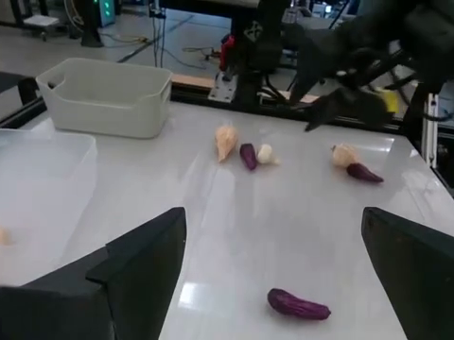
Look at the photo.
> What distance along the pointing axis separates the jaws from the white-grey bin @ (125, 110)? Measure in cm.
39.4 cm
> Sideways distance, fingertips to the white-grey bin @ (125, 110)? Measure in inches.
8.1 in left
